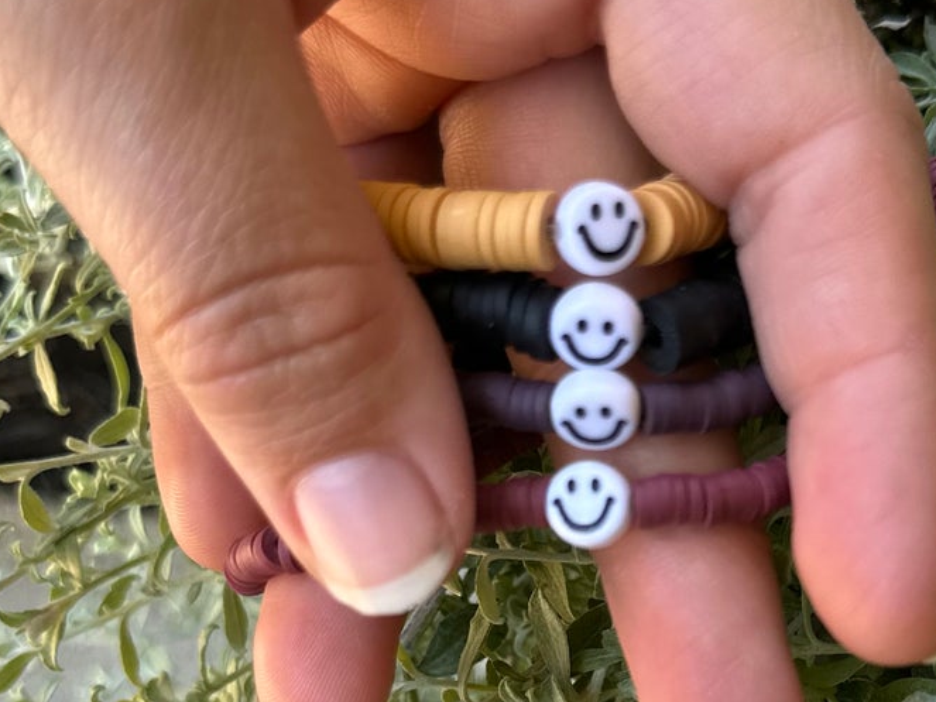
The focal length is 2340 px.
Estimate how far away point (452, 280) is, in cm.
18.1
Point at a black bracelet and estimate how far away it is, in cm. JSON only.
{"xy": [534, 305], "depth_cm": 17.4}
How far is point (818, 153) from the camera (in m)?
0.173
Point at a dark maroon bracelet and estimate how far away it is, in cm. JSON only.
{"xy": [566, 513], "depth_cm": 17.2}
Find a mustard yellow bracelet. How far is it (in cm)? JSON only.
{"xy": [547, 226], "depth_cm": 17.1}
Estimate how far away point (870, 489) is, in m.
0.163
